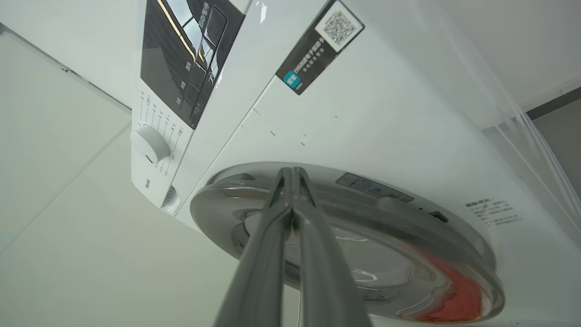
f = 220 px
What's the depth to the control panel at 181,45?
19.9 centimeters
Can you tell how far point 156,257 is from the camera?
91.7 centimeters
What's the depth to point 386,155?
19.3 centimeters
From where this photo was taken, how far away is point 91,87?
115.4 centimeters
